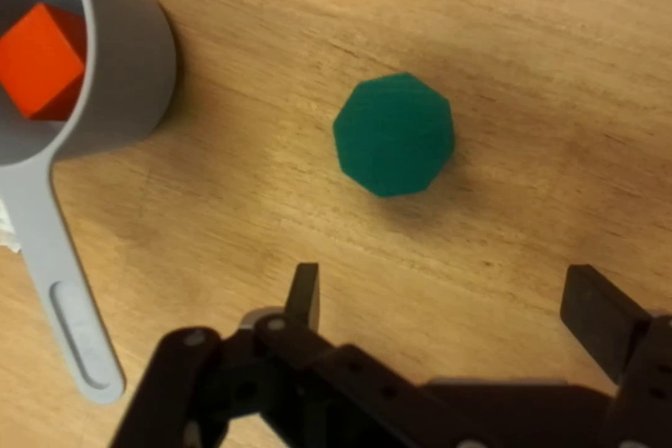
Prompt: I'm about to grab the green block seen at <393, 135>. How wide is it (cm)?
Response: Probably around 3.7 centimetres.

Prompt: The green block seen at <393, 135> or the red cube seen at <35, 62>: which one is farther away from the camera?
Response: Probably the red cube.

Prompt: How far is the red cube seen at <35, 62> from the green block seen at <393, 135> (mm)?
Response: I get 131 millimetres.

